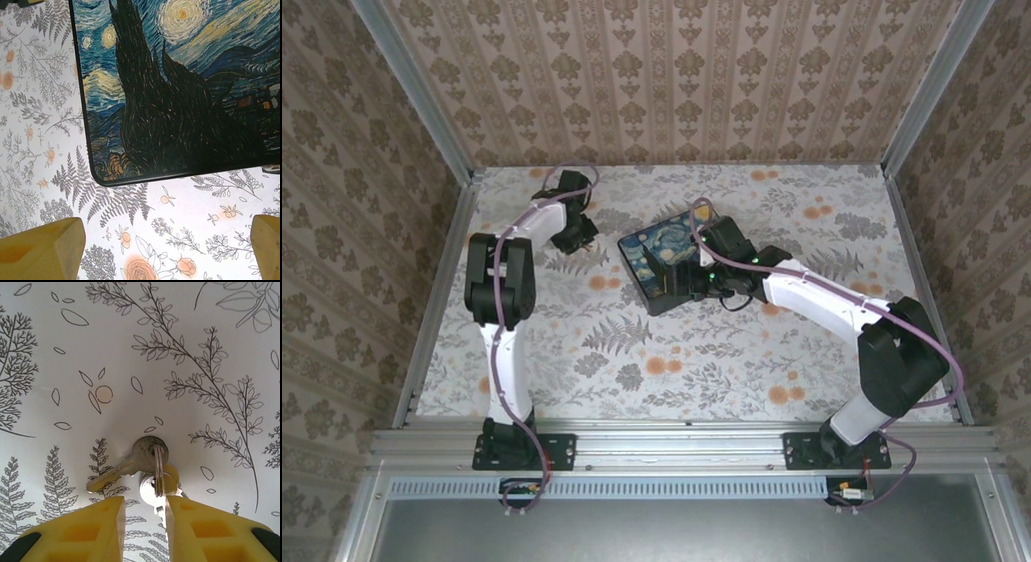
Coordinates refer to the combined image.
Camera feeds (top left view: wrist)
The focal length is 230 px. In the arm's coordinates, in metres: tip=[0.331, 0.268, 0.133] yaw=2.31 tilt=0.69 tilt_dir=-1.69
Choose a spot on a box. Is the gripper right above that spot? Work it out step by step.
Box: pixel (198, 87)
Spot straight below the gripper: (232, 187)
Error right in the image ~ 0.003 m
Error up in the image ~ 0.065 m
Image right, in the arm's axes = (cos(yaw), sin(yaw)) = (cos(2.31), sin(2.31)) = (-0.674, 0.739)
Image up, in the arm's axes = (-sin(yaw), cos(yaw)) = (-0.739, -0.674)
Move = error right * image right + error up * image up = 0.003 * (-0.674, 0.739) + 0.065 * (-0.739, -0.674) = (-0.050, -0.042) m
Target = tip + move = (0.331, 0.268) + (-0.050, -0.042) = (0.281, 0.226) m
Length of the move = sqrt((-0.050)**2 + (-0.042)**2) = 0.065 m
Lined up (within 0.02 m)? 0.065 >= 0.02, so no
